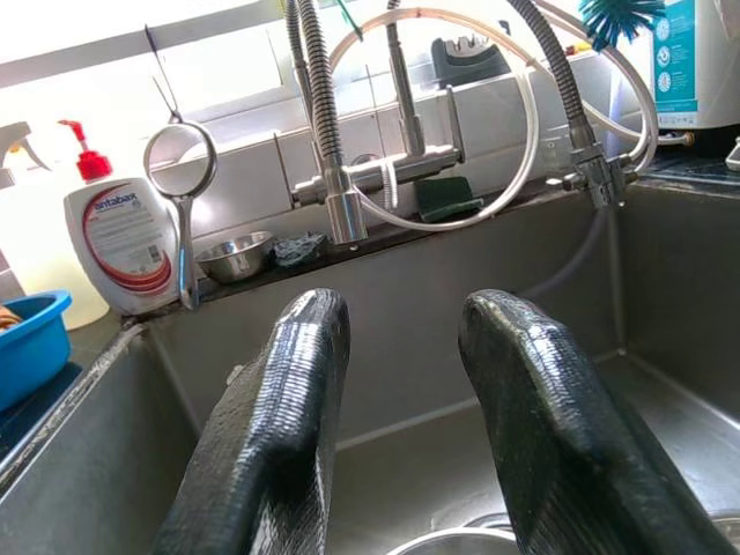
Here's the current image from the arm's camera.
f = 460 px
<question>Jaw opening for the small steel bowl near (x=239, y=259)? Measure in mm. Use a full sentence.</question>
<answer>The true width of the small steel bowl near (x=239, y=259) is 73 mm.</answer>
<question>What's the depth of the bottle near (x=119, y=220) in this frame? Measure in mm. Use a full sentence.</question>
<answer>From the viewpoint of this photo, the bottle near (x=119, y=220) is 438 mm away.</answer>
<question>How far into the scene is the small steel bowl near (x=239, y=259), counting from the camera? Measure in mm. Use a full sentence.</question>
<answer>The small steel bowl near (x=239, y=259) appears at a camera distance of 464 mm.</answer>
